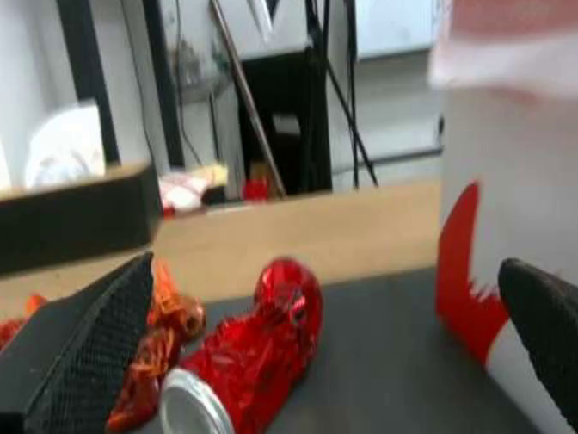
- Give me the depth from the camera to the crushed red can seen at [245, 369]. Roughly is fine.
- Relative to the camera, the crushed red can seen at [245, 369] sits at a depth of 25 cm.
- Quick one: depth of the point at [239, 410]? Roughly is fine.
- The distance from the camera to the point at [239, 410] is 23 cm.
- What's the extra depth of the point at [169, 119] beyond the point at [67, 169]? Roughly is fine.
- The point at [169, 119] sits deeper in the scene than the point at [67, 169], by 66 cm.
